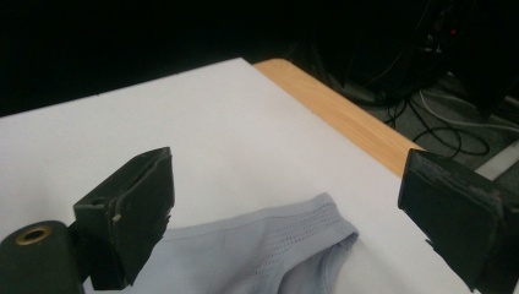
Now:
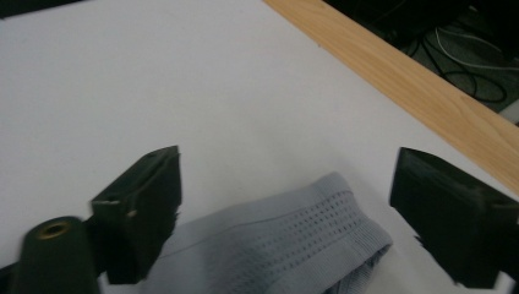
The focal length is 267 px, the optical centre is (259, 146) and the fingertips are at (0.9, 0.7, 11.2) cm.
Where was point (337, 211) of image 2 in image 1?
[326, 214]
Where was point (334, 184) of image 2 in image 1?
[326, 199]
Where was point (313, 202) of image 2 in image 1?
[313, 209]
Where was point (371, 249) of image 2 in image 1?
[345, 234]
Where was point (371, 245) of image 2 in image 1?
[345, 232]
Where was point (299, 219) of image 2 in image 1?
[304, 218]
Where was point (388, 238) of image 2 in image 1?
[355, 229]
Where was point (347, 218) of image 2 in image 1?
[331, 218]
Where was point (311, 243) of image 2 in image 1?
[310, 230]
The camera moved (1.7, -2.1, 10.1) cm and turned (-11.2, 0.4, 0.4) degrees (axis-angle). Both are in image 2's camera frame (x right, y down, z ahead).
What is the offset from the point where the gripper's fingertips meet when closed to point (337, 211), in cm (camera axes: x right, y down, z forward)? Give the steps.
Match in image 1: (326, 214)
Lens distortion: small
Without the rotation = (326, 214) rotated by (11.2, -0.4, -0.4) degrees = (322, 160)
Shift in y = 160 − 211 = -51 px
Pixels from centre = 160 − 146 = 14 px
Depth = (focal length × move down − pixels from centre × move ahead) ÷ shift = (267 × (-2.1) − 14 × 10.1) ÷ (-51) = (-560.7 − 141.4) ÷ (-51) = -702.1 ÷ (-51) = 13.8 cm
Right of the camera = (x − centre x) × depth ÷ focal length = (337 − 259) × 13.8 ÷ 267 = 4.0 cm
Down from the camera = (y − centre y) × depth ÷ focal length = (211 − 146) × 13.8 ÷ 267 = 3.4 cm
From the fingertips = (right, down, depth) − fingertips = (4.0, 3.4, 13.8) − (0.9, 0.7, 11.2) = (3.1, 2.7, 2.6) cm
Between the fingers? no
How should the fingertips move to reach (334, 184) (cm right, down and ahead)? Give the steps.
Match in image 1: (326, 199)
Lens distortion: small
Without the rotation = (326, 199) rotated by (11.2, -0.4, -0.4) degrees = (323, 146)
Shift in y = 146 − 184 = -38 px
Pixels from centre = 146 − 146 = 0 px
Depth = (focal length × move down − pixels from centre × move ahead) ÷ shift = (267 × (-2.1) − 0 × 10.1) ÷ (-38) = (-560.7 − 0) ÷ (-38) = -560.7 ÷ (-38) = 14.8 cm
Right of the camera = (x − centre x) × depth ÷ focal length = (334 − 259) × 14.8 ÷ 267 = 4.2 cm
Down from the camera = (y − centre y) × depth ÷ focal length = (184 − 146) × 14.8 ÷ 267 = 2.1 cm
From the fingertips = (right, down, depth) − fingertips = (4.2, 2.1, 14.8) − (0.9, 0.7, 11.2) = (3.3, 1.4, 3.6) cm
Between the fingers? no
